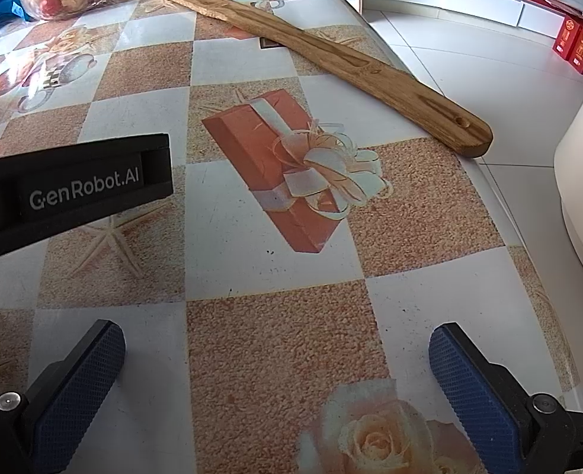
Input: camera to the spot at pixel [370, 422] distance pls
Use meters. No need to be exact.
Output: Looks like 0.10 meters.
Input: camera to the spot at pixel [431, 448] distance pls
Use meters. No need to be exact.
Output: Looks like 0.09 meters.
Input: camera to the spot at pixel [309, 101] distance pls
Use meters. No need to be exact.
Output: Looks like 0.19 meters.
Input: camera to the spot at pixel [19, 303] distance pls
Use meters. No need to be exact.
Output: Looks like 0.11 meters.
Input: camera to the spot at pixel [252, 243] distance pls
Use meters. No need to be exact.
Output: Looks like 0.14 meters.
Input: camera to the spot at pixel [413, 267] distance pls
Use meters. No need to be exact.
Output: Looks like 0.13 meters.
